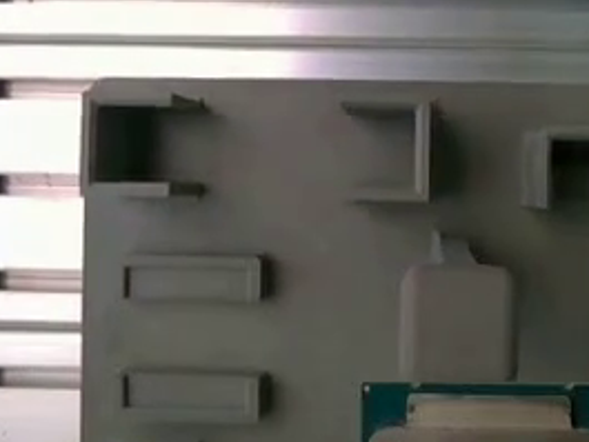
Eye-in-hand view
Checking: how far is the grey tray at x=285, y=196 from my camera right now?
14.3 in
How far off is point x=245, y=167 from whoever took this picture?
14.3 in
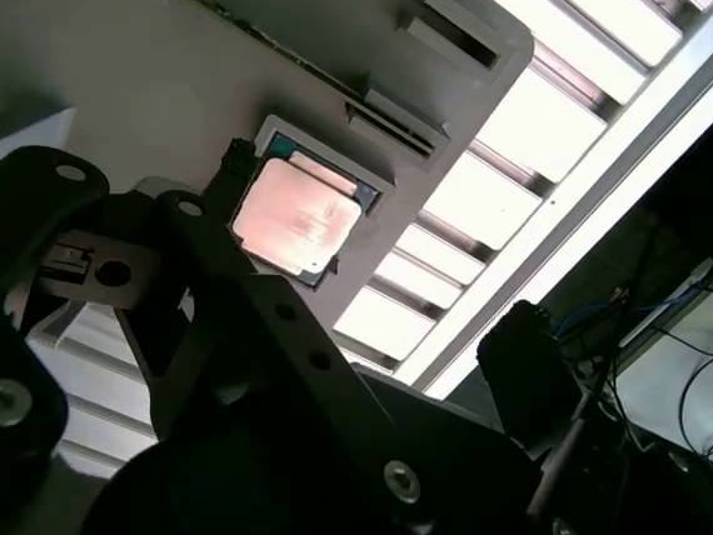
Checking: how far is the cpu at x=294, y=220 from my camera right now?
8.0 in
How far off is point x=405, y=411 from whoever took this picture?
3.4 in
